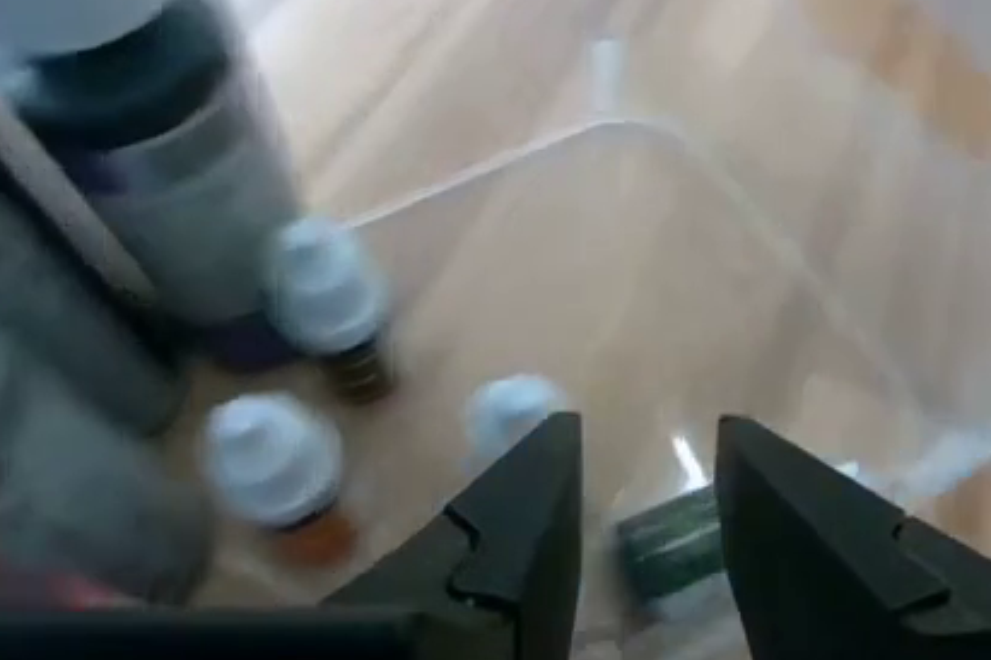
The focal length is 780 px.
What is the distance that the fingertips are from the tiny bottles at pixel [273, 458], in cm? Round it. Approx. 6 centimetres
